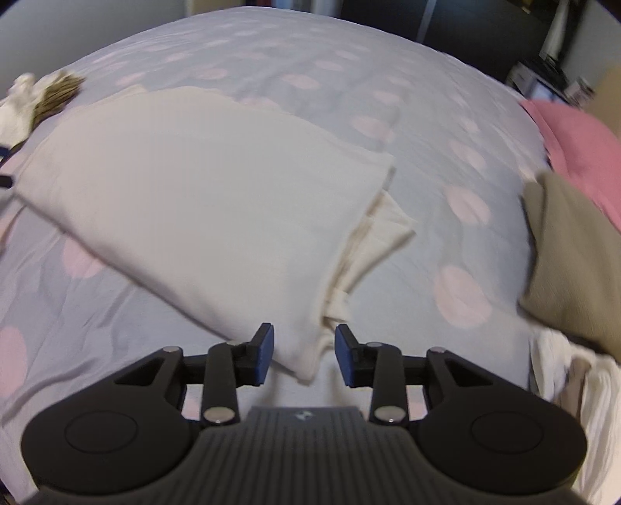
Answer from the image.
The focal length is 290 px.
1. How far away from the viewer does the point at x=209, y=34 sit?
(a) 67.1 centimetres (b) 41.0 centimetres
(a)
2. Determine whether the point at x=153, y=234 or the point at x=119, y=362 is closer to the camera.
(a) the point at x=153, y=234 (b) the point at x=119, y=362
(b)
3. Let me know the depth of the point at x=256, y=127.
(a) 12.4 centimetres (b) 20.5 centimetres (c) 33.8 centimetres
(c)
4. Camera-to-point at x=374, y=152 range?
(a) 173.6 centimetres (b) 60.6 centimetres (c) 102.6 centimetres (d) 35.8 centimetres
(d)
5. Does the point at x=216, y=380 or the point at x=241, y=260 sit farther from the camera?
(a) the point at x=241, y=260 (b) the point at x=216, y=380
(a)
